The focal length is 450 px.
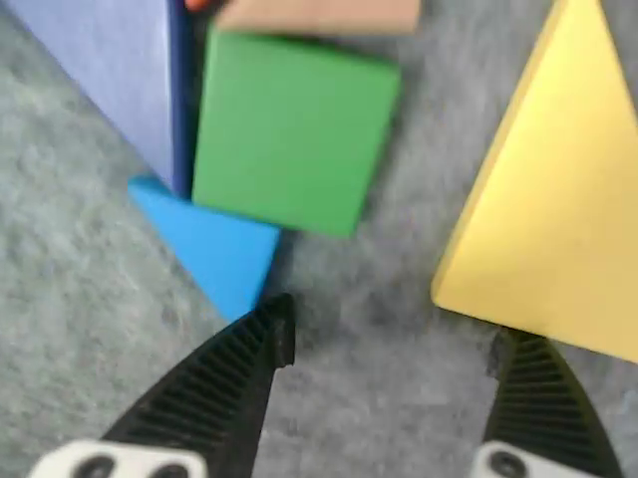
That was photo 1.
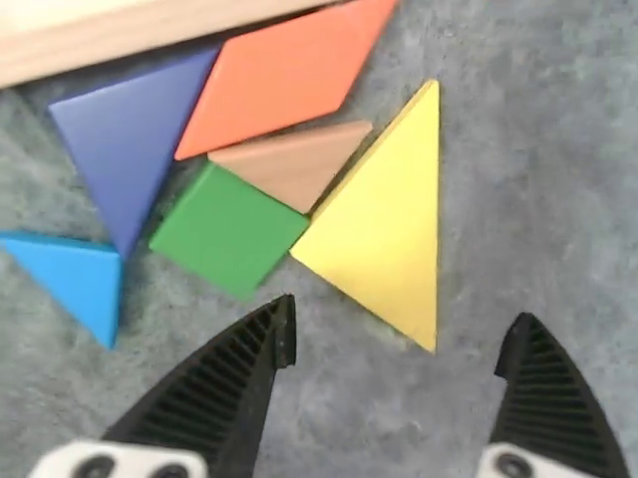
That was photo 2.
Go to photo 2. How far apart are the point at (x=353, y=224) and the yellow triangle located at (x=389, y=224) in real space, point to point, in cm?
1.2 cm

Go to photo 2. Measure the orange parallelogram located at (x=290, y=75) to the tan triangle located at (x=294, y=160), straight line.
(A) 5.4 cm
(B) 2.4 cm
B

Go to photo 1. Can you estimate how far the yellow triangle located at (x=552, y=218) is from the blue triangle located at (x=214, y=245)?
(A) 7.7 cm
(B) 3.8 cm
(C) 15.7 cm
A

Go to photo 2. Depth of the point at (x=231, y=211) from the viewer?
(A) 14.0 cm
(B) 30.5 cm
A

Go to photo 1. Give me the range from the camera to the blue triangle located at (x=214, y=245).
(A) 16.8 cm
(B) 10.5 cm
B

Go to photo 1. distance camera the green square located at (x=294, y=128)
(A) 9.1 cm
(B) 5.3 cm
A

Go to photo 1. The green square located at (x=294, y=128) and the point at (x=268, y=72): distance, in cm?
1.2 cm

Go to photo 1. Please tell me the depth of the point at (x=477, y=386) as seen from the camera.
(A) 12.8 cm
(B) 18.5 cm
A

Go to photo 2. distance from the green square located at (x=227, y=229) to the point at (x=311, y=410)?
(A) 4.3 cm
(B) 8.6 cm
B

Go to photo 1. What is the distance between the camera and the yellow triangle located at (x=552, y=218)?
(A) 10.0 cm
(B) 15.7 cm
A

